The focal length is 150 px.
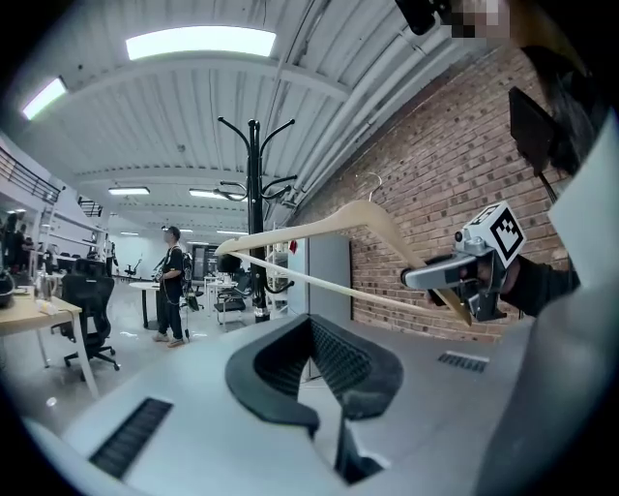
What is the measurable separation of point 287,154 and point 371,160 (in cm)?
139.1

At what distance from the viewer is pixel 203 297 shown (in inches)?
138.29

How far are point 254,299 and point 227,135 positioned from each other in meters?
2.295

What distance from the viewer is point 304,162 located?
2319 millimetres

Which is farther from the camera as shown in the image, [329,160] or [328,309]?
[329,160]

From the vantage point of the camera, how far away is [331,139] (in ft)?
4.806

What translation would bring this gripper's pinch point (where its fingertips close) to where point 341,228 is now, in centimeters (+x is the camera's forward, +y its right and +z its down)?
(11.0, 4.2, -8.2)

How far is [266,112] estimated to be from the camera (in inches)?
53.48

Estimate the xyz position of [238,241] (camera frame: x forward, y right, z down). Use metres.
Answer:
(0.226, -0.116, -0.008)

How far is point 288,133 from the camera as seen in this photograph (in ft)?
5.596

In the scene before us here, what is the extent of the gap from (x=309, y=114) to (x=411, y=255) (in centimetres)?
204.8

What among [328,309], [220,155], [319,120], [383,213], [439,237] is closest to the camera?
[383,213]

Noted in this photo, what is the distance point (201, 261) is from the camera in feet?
13.137

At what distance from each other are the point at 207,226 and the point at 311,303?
461.3cm

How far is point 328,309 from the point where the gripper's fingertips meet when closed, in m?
1.351

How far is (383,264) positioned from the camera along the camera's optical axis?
1220 millimetres

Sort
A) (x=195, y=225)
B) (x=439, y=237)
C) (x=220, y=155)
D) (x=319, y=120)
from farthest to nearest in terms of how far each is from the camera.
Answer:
(x=195, y=225)
(x=220, y=155)
(x=319, y=120)
(x=439, y=237)

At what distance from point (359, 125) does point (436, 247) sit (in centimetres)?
139.7

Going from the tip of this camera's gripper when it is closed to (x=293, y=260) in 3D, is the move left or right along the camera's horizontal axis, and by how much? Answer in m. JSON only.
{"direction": "left", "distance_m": 0.177}

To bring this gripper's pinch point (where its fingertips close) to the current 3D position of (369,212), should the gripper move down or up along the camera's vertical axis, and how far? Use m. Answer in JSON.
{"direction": "up", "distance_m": 0.107}

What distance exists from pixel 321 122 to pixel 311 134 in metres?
0.227

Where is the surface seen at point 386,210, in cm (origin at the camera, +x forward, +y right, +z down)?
(120.3, 69.1, -32.3)

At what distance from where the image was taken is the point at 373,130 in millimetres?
1270

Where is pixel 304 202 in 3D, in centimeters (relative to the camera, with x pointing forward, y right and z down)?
(305.3, -10.7, -93.8)

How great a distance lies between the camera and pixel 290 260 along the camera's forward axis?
1.661 m

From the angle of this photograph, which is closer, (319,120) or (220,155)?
(319,120)

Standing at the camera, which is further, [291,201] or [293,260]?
[291,201]
